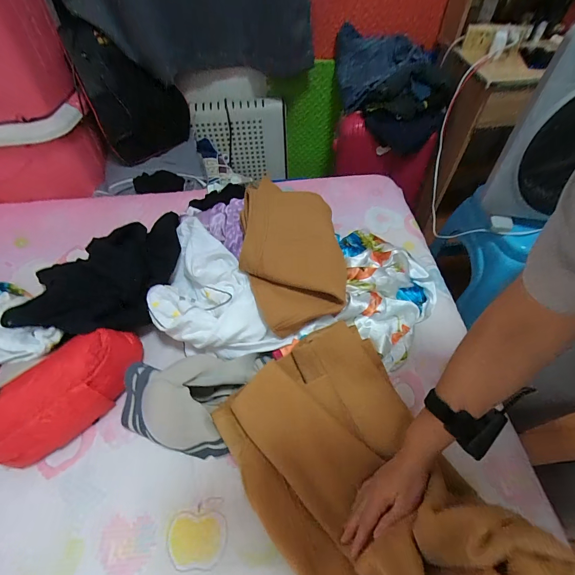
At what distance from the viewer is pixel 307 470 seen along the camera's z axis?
48.8cm

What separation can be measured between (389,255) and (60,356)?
2.182 feet

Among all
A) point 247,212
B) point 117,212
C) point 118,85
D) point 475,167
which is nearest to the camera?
point 247,212

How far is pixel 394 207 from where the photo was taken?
0.908 metres

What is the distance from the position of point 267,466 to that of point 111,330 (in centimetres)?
37.7

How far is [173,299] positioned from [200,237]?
5.70 inches

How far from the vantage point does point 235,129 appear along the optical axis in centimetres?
123.2

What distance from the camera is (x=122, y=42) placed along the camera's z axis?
92.1 centimetres

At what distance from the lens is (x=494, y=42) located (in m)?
1.005

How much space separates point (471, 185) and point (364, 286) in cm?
96.5

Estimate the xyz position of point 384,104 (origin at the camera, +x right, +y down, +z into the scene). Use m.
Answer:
(0.336, -0.637, 1.073)

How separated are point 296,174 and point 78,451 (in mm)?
1358

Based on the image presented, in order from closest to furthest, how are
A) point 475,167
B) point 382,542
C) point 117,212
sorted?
1. point 382,542
2. point 117,212
3. point 475,167

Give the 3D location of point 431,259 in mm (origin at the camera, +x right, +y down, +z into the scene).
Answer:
(358, -70, 768)

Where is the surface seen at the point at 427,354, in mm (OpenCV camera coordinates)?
(281, 135, 621)

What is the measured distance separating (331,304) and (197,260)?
29.3 cm

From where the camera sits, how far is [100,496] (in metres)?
0.506

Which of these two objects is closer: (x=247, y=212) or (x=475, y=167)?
(x=247, y=212)

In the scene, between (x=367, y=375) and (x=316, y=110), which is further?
(x=316, y=110)

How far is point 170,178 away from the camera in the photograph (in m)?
1.004

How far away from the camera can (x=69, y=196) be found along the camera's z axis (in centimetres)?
105.3

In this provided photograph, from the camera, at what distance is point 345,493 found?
0.468 metres

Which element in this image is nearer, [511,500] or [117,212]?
[511,500]
